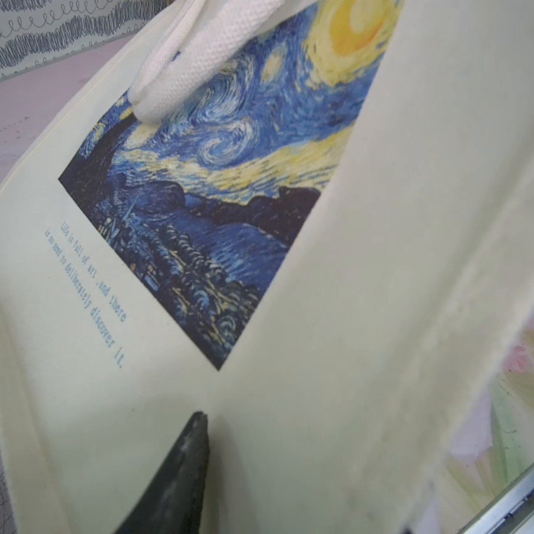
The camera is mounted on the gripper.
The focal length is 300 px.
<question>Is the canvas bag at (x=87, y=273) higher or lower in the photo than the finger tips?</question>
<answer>The canvas bag at (x=87, y=273) is higher in the photo.</answer>
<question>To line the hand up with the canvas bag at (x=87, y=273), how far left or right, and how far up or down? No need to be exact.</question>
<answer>Go 4 inches to the left and 0 inches up.</answer>
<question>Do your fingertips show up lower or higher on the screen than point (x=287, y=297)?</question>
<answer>In the image, the fingertips appear lower than point (x=287, y=297).</answer>
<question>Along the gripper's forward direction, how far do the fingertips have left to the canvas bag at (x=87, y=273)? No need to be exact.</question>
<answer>Around 3 inches forward.</answer>
